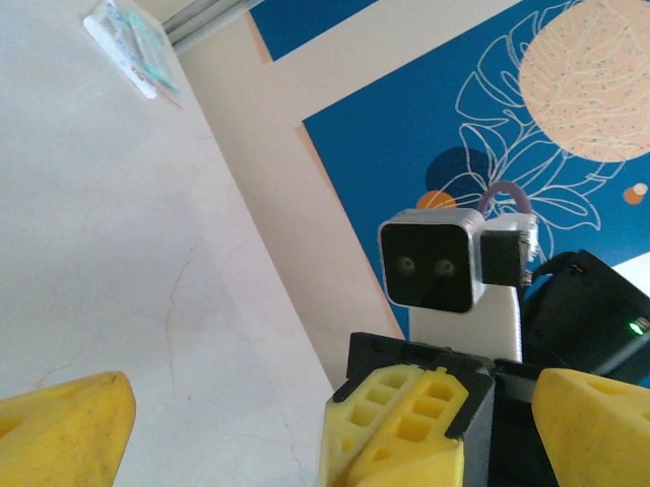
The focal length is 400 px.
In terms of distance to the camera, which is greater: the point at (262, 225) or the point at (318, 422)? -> point at (262, 225)
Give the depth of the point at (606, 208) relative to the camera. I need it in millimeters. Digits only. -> 587
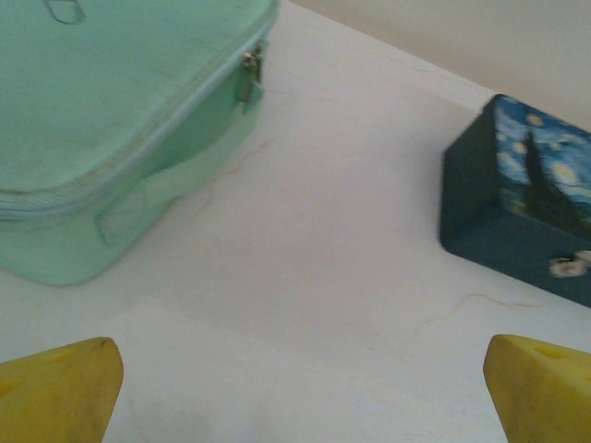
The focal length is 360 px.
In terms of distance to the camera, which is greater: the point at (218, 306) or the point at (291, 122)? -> point at (291, 122)
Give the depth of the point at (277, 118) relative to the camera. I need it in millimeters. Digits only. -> 333
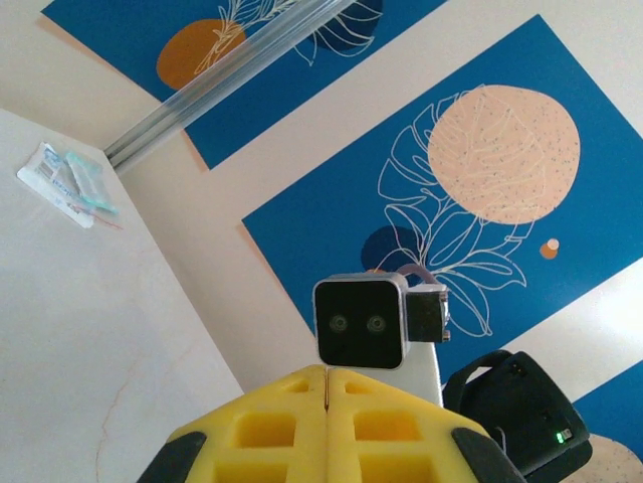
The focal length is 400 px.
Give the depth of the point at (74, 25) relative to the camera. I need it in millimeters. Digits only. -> 490
